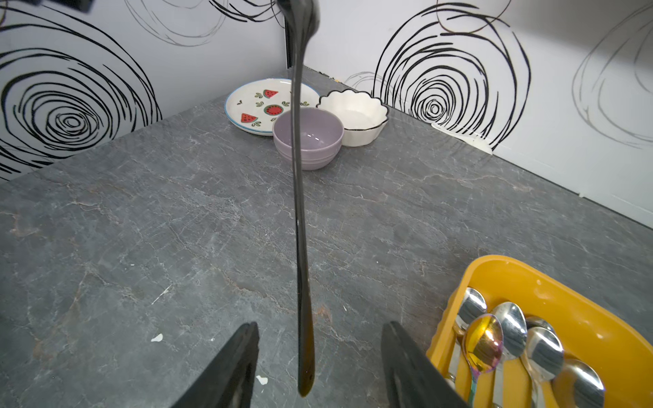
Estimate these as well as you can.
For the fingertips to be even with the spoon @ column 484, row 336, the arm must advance 8.8 centimeters.
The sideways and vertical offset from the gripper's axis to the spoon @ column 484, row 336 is 16.3 centimeters right and 12.6 centimeters down.
